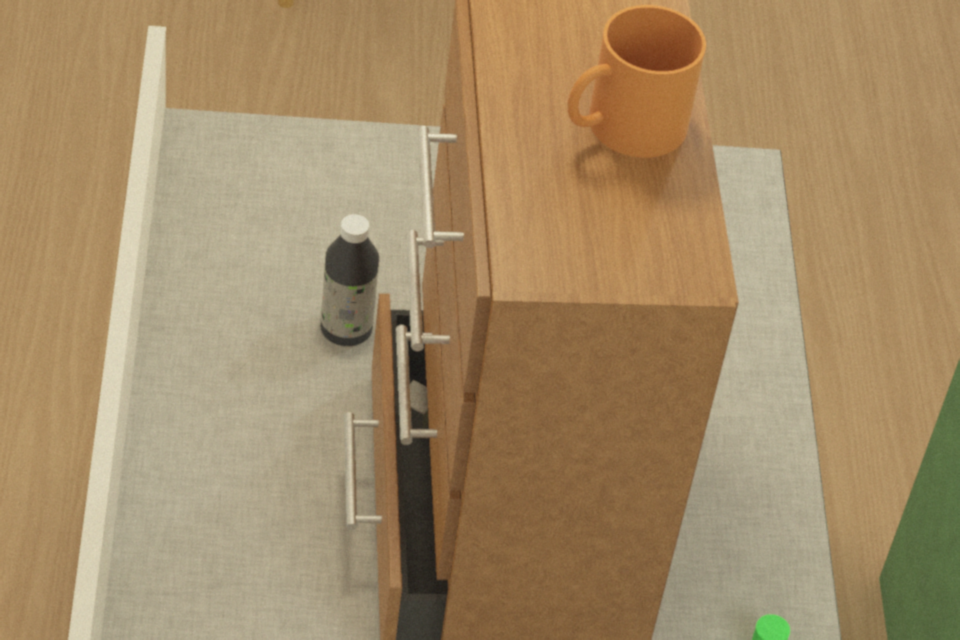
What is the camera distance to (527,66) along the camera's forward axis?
7.360 feet

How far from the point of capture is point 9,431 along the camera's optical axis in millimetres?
3737

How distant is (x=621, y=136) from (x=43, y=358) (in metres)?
1.87

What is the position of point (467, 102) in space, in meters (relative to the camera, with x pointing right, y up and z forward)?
(-0.011, 0.196, 2.221)

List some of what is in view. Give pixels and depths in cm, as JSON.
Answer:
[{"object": "mug", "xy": [637, 95], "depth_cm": 212.5}]

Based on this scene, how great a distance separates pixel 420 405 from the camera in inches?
103.78

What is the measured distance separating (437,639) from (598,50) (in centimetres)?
60.8

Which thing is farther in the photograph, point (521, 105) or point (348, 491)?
point (348, 491)

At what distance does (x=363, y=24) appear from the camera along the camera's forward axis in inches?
174.75

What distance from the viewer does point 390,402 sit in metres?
2.52

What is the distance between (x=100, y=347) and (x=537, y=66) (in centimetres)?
176.8

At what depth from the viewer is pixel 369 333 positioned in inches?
108.37

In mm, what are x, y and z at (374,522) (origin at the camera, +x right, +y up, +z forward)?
(-107, -205, 2492)

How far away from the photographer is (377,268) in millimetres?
2681

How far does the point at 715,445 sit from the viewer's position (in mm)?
2702

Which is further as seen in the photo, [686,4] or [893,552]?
[893,552]

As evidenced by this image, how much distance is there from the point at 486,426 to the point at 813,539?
0.60 meters

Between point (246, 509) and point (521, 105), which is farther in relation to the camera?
point (246, 509)
